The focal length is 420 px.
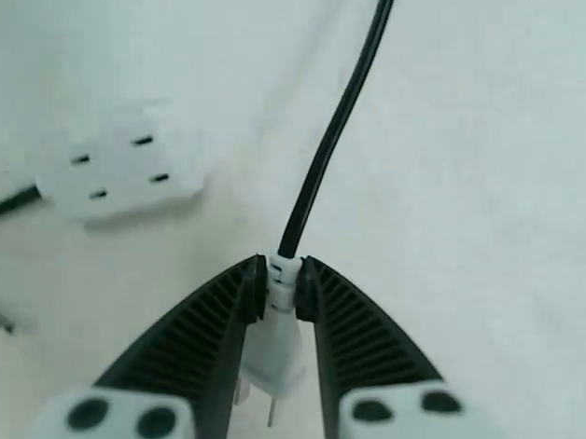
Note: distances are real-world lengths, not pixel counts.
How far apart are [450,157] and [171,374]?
0.346ft

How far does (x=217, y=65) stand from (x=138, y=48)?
0.026 metres

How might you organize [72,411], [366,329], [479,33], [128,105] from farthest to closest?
[128,105] → [479,33] → [366,329] → [72,411]

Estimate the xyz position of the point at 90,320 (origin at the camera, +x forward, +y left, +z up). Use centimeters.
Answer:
(17.8, 8.5, -4.2)

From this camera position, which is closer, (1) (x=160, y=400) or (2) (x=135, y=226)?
(1) (x=160, y=400)

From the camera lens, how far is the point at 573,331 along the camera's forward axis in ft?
0.516

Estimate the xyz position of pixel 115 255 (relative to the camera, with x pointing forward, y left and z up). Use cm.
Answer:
(16.6, 7.0, -1.4)

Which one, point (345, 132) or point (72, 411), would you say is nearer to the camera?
point (72, 411)

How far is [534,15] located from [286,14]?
71 millimetres

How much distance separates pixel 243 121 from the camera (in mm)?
141

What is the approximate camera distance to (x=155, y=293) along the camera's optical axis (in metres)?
0.170

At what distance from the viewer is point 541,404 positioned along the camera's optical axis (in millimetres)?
170

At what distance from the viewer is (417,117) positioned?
13.4 cm

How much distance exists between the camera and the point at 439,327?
162mm

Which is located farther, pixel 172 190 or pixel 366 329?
pixel 172 190

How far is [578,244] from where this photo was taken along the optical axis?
145 millimetres

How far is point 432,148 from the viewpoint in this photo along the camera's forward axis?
13.8 cm

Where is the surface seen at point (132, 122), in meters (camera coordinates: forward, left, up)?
(0.147, 0.056, 0.034)

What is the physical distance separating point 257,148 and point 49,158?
0.255 feet

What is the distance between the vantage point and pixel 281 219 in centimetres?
15.3

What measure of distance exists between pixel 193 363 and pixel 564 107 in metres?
0.128

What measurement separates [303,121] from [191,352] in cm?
8.1

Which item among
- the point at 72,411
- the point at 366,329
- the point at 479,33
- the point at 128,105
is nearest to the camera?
the point at 72,411
